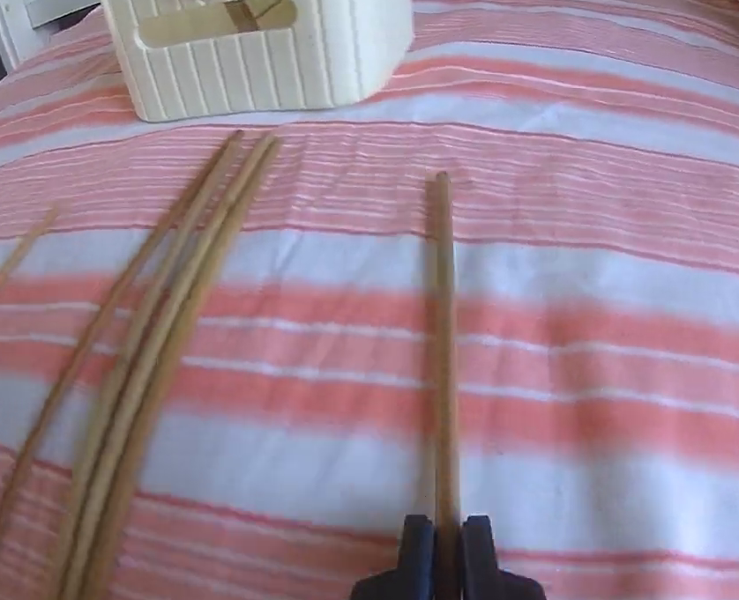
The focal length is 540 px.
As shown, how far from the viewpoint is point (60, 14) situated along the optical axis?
0.71 metres

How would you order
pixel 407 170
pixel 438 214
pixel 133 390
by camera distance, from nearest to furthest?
1. pixel 133 390
2. pixel 438 214
3. pixel 407 170

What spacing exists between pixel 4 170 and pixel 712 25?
22.60 inches

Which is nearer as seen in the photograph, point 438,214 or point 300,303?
point 300,303

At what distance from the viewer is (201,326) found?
0.18 metres

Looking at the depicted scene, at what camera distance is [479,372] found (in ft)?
0.49

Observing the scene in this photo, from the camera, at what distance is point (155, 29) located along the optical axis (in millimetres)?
255

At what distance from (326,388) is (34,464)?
0.332ft

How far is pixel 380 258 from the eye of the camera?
0.619ft

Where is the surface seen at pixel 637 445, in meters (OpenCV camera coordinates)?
(0.070, 0.037, 0.127)

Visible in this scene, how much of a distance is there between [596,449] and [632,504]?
18mm

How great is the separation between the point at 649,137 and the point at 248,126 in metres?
0.20

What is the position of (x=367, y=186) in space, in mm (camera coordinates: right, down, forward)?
(-2, -47, 219)

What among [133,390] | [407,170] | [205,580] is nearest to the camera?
[205,580]

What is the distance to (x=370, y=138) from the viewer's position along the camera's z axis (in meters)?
0.24

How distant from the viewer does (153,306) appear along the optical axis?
0.606 feet

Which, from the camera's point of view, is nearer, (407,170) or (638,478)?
(638,478)

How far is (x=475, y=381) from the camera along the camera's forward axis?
14.9 cm

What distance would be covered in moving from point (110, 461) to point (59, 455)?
24mm

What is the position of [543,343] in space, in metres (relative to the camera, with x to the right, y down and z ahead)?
(0.052, 0.012, 0.155)

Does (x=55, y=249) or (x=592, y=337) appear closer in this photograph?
(x=592, y=337)

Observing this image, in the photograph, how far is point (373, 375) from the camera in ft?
0.51

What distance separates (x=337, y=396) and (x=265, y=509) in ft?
0.12
